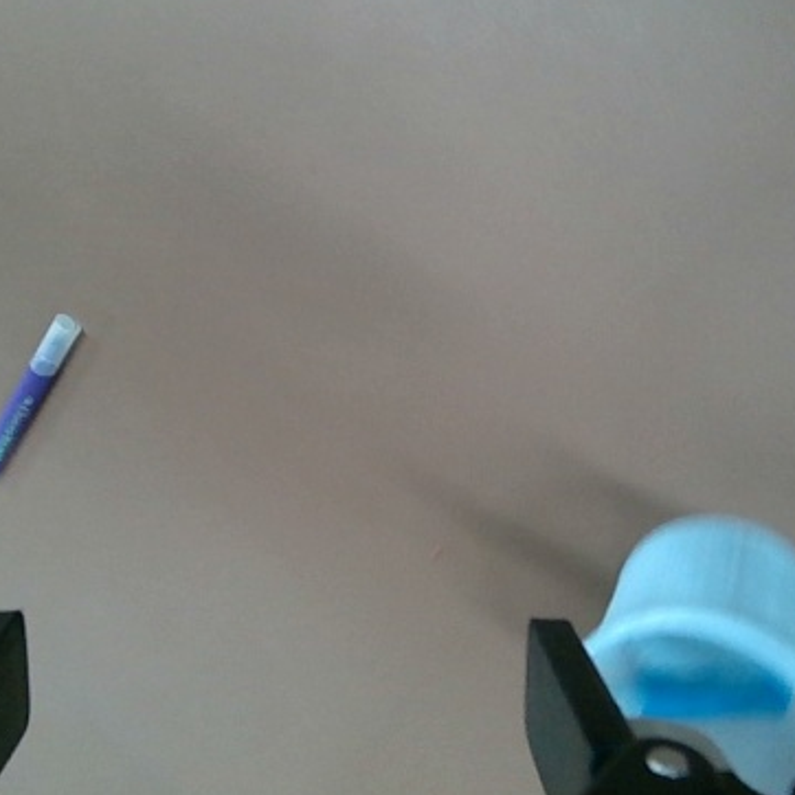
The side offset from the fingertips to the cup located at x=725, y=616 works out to 130 mm to the right.
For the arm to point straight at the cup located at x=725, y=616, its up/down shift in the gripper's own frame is 40 mm down.
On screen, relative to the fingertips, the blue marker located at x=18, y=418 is higher.
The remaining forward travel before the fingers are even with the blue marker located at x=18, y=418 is 337 mm.
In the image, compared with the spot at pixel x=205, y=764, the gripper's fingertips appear higher.
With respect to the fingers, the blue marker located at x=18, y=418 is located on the left.
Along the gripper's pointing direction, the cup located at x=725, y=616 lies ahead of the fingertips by 91 mm.
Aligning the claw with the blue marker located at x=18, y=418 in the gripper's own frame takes 177 mm to the left and 32 mm down.
